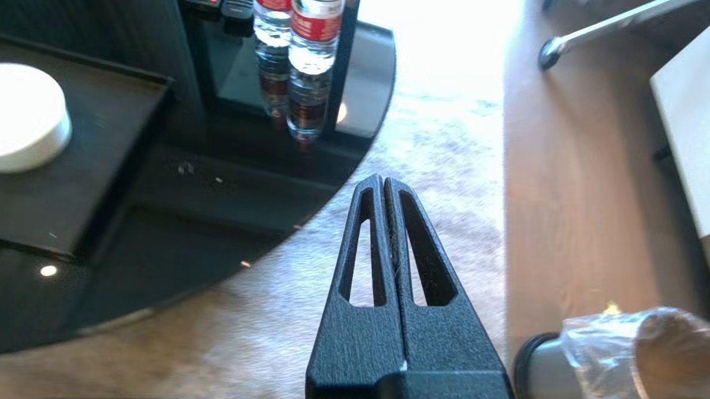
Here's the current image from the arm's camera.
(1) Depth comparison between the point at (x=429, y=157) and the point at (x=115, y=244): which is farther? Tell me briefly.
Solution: Looks like the point at (x=429, y=157).
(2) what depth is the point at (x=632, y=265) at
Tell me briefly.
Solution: Looks like 1028 millimetres.
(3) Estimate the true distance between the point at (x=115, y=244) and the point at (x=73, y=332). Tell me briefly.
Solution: Around 87 millimetres.
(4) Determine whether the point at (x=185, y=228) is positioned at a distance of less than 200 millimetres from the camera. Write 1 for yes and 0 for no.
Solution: 0
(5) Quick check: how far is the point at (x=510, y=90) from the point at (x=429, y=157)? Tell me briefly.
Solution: Approximately 456 millimetres.
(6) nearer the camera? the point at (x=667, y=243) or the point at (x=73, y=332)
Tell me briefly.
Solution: The point at (x=73, y=332).
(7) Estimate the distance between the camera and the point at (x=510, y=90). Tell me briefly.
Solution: 1289 millimetres, roughly.
